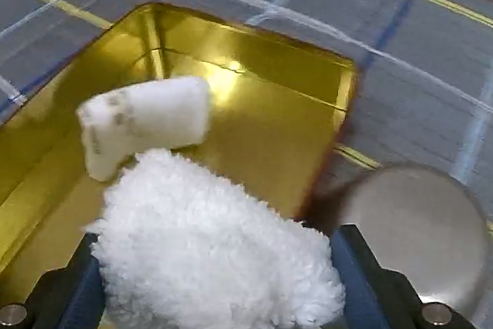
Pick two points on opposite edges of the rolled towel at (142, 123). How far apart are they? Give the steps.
True size ≈ 8.2 cm
Edges: (82, 145), (211, 100)
Size in pixels = √((211 − 82)² + (145 − 100)²) = 137 px
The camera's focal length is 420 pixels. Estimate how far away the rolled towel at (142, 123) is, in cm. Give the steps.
Distance from the camera = focal length × true size ÷ size in pixels = 420 × 8.2 ÷ 137 = 25.1 cm
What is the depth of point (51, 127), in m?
0.271
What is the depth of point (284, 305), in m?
0.102
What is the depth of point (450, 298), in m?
0.163
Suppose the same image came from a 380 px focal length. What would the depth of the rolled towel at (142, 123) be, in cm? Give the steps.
Distance from the camera = focal length × true size ÷ size in pixels = 380 × 8.2 ÷ 137 = 22.7 cm
